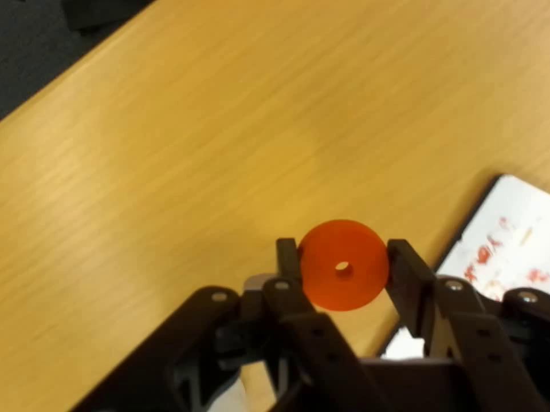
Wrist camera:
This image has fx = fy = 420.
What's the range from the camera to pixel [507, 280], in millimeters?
Roughly 254 mm from the viewpoint.

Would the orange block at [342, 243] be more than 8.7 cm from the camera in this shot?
Yes

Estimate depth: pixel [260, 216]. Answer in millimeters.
I'd estimate 231 mm.

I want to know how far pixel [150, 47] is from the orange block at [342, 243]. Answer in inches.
It's about 5.1 in.

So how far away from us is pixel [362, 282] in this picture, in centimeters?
The depth is 16.6 cm.

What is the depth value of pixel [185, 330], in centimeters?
The camera is 10.3 cm from pixel [185, 330].

